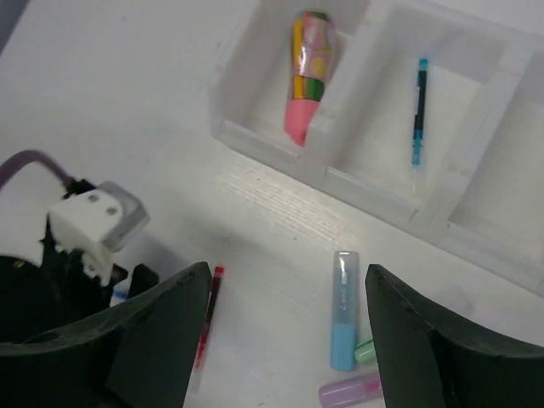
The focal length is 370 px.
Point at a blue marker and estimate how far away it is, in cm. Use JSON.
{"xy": [343, 335], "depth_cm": 36.5}
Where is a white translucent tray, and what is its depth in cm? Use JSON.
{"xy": [503, 203], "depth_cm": 35.9}
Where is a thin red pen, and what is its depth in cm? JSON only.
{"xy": [219, 270], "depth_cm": 41.2}
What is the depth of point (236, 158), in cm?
42.4
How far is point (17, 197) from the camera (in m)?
0.483
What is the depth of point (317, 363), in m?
0.382
